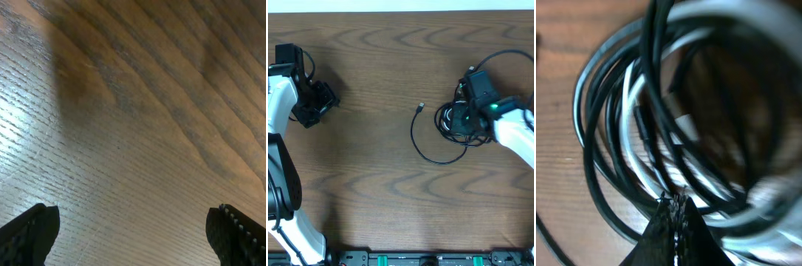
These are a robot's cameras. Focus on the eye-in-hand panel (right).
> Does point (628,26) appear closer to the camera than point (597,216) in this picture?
Yes
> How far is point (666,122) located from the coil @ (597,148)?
5.0 centimetres
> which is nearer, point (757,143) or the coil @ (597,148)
Point (757,143)
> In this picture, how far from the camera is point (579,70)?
14.6 centimetres
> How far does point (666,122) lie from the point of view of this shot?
12.8 centimetres
